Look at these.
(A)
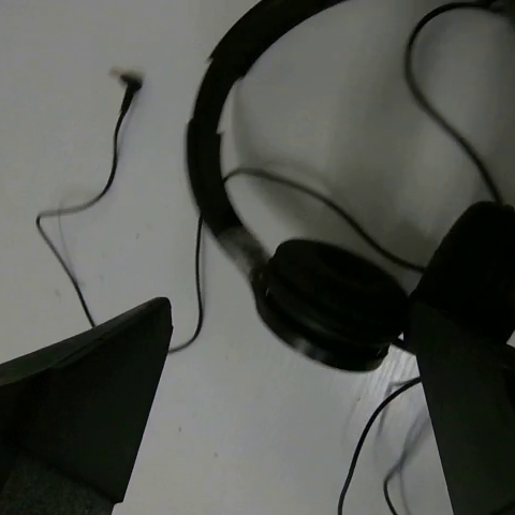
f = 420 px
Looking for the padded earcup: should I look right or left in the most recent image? Right.
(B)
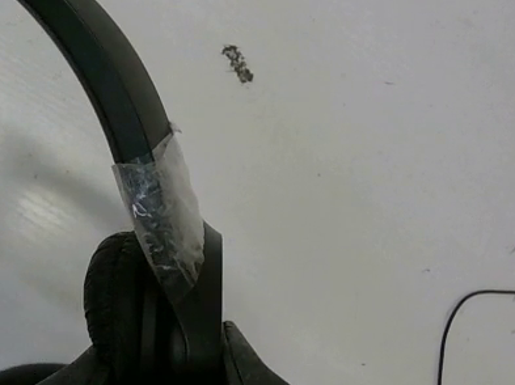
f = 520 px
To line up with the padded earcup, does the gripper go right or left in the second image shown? Left.
